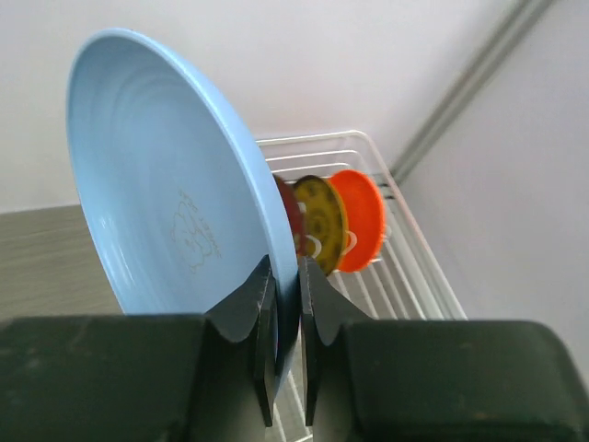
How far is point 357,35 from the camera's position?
421 mm

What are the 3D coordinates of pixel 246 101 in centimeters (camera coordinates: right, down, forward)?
(-6.3, -15.1, 45.6)

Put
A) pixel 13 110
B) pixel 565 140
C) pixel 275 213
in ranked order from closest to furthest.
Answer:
pixel 275 213 → pixel 13 110 → pixel 565 140

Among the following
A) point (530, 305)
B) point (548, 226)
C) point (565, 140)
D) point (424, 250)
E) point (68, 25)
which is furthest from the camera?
point (424, 250)

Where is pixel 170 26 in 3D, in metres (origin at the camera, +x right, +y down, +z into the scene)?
(-0.120, -0.187, 0.343)

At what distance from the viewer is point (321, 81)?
1.530ft

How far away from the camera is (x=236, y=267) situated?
0.18 metres

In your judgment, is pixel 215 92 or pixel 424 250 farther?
pixel 424 250

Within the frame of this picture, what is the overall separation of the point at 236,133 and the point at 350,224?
421 millimetres

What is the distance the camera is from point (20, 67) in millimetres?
333

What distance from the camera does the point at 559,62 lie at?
428 millimetres

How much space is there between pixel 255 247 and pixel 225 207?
2.7 centimetres

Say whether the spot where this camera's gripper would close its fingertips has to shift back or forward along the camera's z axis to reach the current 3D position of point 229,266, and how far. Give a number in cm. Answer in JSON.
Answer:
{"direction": "forward", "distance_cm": 3.9}

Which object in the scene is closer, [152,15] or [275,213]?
[275,213]

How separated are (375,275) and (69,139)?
1.576 feet

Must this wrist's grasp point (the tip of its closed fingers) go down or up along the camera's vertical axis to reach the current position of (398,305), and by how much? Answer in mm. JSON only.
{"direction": "down", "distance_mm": 116}

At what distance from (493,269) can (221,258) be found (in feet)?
1.67

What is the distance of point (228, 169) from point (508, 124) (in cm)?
48.6

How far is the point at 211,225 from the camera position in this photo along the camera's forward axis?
189 millimetres

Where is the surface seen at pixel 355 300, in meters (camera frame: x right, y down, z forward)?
(0.092, 0.123, 0.556)

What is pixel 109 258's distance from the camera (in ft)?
0.80

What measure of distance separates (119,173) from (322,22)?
29.0 centimetres

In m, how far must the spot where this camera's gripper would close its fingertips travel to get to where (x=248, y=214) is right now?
0.03

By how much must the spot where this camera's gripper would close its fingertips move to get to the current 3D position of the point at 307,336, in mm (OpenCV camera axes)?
(5, 8, -70)

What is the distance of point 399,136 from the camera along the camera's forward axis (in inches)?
25.03

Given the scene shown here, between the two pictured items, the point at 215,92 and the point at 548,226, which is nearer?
the point at 215,92

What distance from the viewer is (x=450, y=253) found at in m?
0.64
